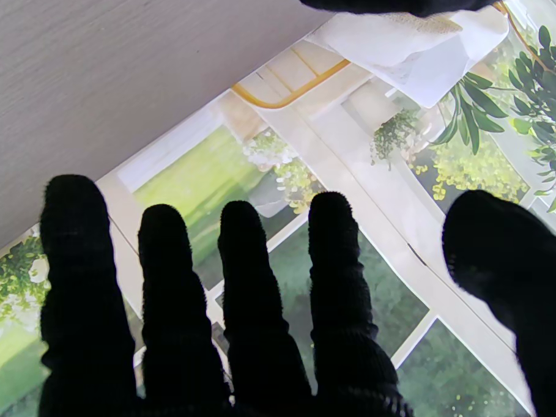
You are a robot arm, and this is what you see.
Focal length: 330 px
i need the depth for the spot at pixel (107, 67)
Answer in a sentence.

From where the picture was taken, the spot at pixel (107, 67) is about 10 inches away.

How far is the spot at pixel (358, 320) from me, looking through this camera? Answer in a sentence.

The distance from the camera to the spot at pixel (358, 320) comes out to 5 inches.

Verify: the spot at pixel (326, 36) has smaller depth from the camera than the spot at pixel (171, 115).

No.

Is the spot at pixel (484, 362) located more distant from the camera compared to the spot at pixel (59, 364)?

Yes.

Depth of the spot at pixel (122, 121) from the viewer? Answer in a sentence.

In this image, the depth of the spot at pixel (122, 121) is roughly 14 inches.

